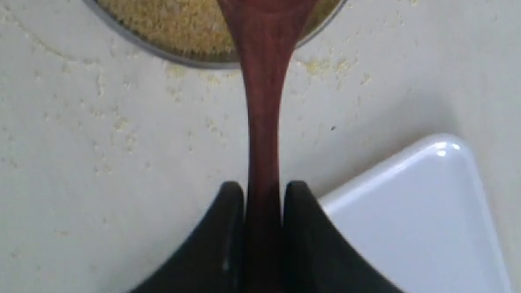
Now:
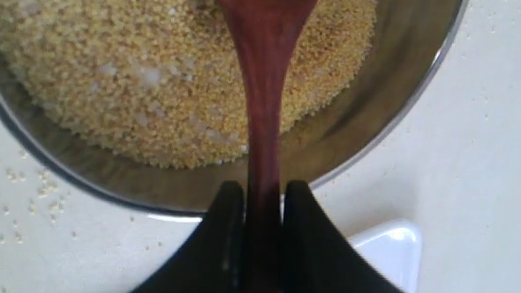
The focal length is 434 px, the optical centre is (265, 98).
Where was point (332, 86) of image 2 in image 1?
out of view
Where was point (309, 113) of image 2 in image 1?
hidden
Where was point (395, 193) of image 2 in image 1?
[426, 113]
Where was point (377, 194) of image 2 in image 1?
[408, 114]
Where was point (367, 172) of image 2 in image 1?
[390, 92]
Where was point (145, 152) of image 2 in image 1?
[171, 38]
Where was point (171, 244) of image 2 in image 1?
[228, 168]
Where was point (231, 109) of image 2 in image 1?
hidden
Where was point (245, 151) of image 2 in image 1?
hidden
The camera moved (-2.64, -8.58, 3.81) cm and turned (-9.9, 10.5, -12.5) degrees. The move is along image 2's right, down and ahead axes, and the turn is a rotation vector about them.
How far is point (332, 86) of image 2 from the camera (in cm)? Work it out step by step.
In image 1: out of view, so can't triangulate
Depth by eye: about 16.3 cm
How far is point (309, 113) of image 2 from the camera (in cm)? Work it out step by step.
In image 1: hidden, so can't triangulate
Depth by eye: about 16.5 cm
